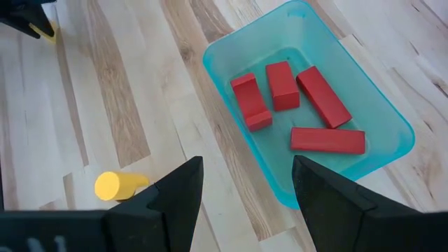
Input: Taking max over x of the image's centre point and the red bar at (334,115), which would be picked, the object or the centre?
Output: the object
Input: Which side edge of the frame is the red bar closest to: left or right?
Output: right
